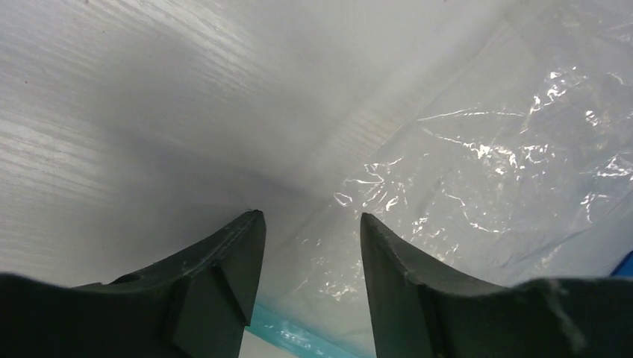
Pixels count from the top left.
Operator: Which has the larger distance to the camera, the zipper at x=298, y=335 or the surface at x=246, y=174? Tell me briefly.
Robot: The more distant is the zipper at x=298, y=335.
Operator: How far into the scene is the crinkly bag at x=485, y=171, counting from the camera? Tell me briefly.
Robot: It's roughly 8.7 inches from the lens.
Operator: Range to the surface at x=531, y=156? Tell me briefly.
Robot: Maybe 9.4 inches.
